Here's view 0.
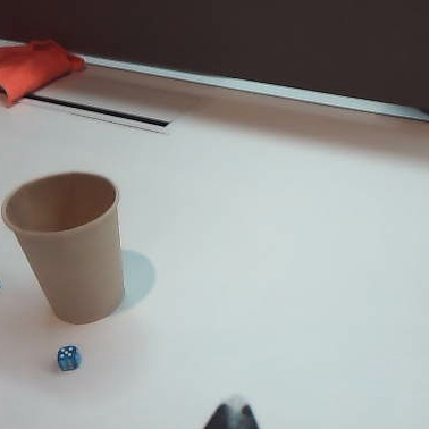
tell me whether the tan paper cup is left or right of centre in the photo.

left

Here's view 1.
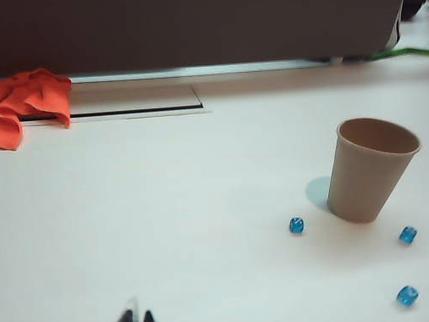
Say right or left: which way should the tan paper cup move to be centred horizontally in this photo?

left

